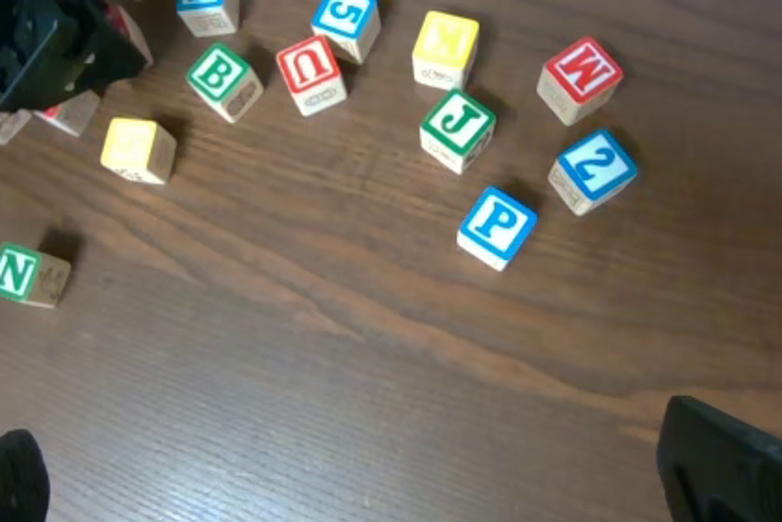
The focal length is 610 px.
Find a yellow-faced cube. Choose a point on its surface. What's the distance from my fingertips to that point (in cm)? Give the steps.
Where the fingertips would meet: pixel (332, 467), depth ≈ 9.5 cm
Yellow-faced cube: pixel (140, 145), depth ≈ 35.3 cm
Forward = object depth − fingertip depth = 35.3 − 9.5 = 25.8 cm
Right of the fingertips ≈ -11.3 cm
Down from the fingertips ≈ -9.4 cm
Straight-line distance = √(forward² + right² + down²) = √(25.8² + (-11.3)² + (-9.4)²) = 29.7 cm
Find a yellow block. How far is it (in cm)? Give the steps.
Pixel: (444, 47)
Edges: (420, 34), (474, 46)
Size in the image = √((474 − 420)² + (46 − 34)²) = 55 px
Real size ≈ 3.1 cm
Distance from the camera = focal length × real size / size in the image = 610 × 3.1 / 55 = 34.4 cm
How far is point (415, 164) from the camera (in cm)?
35.4
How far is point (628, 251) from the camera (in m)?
0.323
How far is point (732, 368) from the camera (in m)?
0.303
